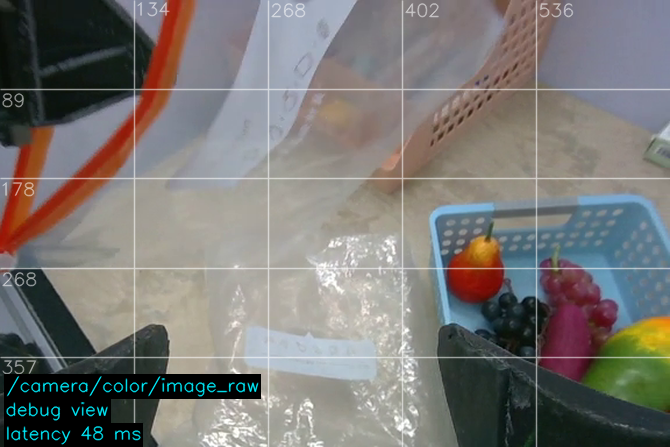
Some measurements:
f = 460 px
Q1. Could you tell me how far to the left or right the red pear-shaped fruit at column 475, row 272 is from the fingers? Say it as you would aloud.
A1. right by one hundred sixty-seven millimetres

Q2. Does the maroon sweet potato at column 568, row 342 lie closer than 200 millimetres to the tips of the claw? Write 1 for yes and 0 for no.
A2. 0

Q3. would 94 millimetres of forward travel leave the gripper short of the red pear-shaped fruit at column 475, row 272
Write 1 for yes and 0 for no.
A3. 1

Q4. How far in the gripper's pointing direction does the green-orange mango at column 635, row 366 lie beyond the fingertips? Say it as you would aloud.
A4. eighty-four millimetres

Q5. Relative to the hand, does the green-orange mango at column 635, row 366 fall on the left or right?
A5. right

